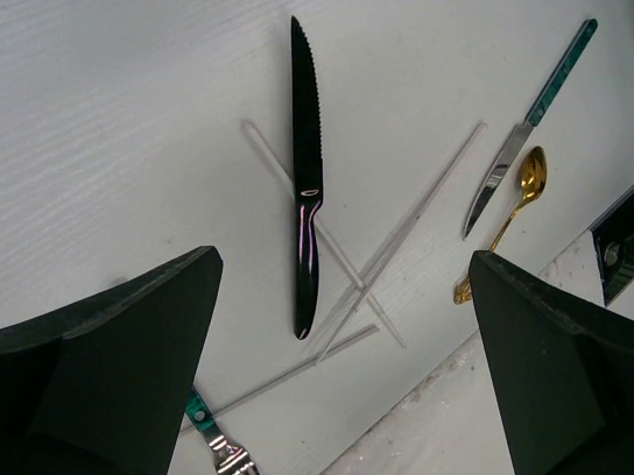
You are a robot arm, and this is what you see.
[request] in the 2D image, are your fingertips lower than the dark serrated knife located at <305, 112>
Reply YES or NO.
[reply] YES.
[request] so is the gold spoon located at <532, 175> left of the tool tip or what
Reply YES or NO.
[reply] NO.
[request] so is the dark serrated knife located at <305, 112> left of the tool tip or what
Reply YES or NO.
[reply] YES.
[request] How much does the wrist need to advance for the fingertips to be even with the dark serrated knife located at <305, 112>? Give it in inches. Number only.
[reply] 5.5
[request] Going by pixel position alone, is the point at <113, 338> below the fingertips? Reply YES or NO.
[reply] YES.
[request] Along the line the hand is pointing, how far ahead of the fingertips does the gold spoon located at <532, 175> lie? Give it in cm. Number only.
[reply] 20.2
